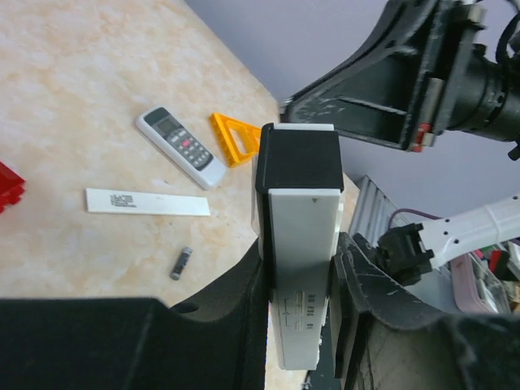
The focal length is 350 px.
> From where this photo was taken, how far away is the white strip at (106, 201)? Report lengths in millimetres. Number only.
385
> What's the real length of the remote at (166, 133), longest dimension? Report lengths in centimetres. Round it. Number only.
13
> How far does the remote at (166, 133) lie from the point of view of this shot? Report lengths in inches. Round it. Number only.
19
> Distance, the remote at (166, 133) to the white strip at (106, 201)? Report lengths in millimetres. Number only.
132
